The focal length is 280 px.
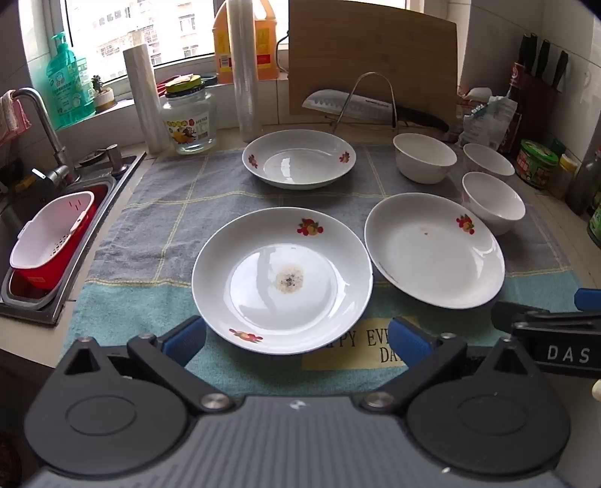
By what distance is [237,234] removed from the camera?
32.3 cm

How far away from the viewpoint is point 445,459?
36 millimetres

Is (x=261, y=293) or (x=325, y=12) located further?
(x=325, y=12)

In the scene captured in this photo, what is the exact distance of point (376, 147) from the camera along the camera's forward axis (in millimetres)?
509

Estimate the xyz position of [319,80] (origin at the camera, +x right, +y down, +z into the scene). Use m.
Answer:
(0.042, -0.322, 0.454)

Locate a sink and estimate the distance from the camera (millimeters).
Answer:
(56, 240), 456 millimeters

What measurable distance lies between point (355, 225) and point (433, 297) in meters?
0.14

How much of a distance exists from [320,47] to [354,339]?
1.622 feet

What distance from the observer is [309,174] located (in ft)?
1.42

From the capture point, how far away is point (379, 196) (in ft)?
1.32

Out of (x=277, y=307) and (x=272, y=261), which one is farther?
(x=272, y=261)

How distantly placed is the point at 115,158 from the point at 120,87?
0.29 meters

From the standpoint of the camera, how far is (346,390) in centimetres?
22.3

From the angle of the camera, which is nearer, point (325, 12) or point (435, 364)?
point (435, 364)

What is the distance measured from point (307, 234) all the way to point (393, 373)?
0.606 ft

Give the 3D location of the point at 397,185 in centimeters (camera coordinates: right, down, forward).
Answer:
(16.2, -10.8, 42.4)

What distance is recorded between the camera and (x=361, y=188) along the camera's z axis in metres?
0.42

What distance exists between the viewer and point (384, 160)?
1.561 ft
